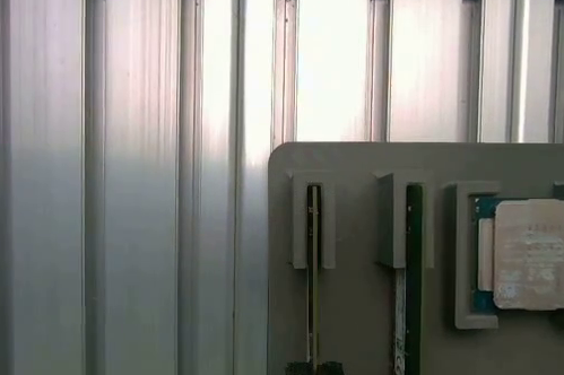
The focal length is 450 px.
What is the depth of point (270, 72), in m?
0.188
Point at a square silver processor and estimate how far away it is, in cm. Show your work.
Pixel: (543, 264)
Edges: (543, 199), (543, 310)
Span in pixels = 310 - 199 = 111 px
True span ≈ 4.3 cm
Depth = focal length * true span / span in pixels = 450 * 4.3 / 111 = 17.4 cm
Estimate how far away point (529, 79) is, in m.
0.191
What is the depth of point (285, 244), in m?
0.184
